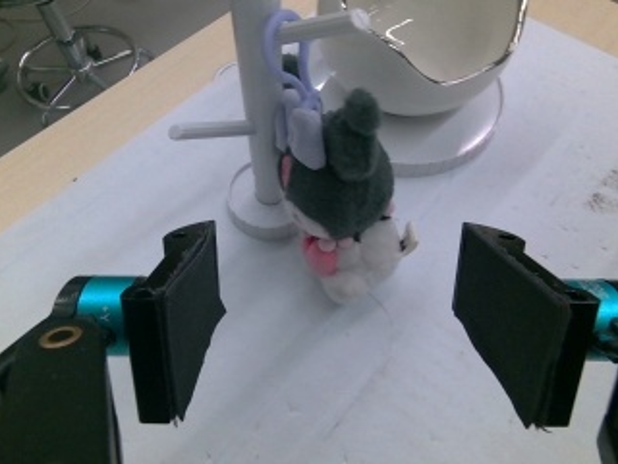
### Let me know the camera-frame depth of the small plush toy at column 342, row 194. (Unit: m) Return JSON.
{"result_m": 0.190}

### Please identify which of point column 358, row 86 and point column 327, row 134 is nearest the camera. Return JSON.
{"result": "point column 327, row 134"}

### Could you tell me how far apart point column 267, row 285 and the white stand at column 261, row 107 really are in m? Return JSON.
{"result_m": 0.110}

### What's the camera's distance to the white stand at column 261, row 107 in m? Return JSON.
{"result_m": 0.201}

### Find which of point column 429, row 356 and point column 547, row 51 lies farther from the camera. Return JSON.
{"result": "point column 547, row 51"}

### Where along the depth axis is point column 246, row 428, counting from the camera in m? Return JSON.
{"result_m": 0.221}

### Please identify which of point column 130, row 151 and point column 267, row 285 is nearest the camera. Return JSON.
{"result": "point column 267, row 285"}

